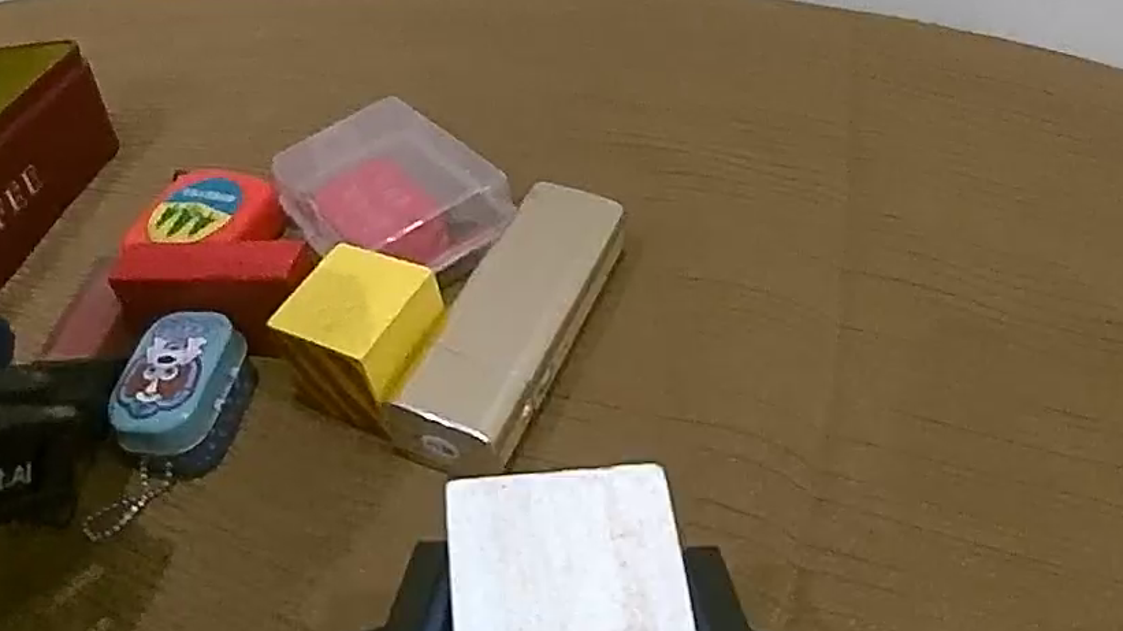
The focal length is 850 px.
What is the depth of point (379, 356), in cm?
18.4
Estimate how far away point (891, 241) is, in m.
0.239
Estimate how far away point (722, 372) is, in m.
0.208
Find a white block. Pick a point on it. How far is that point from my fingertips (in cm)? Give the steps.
Where the fingertips would meet: at (587, 547), depth ≈ 12.9 cm
White block: at (571, 579), depth ≈ 9.8 cm
Forward = object depth − fingertip depth = 9.8 − 12.9 = -3.1 cm
Right of the fingertips ≈ -0.2 cm
Down from the fingertips ≈ -0.5 cm
Total distance = √(forward² + right² + down²) = √((-3.1)² + (-0.2)² + (-0.5)²) = 3.1 cm
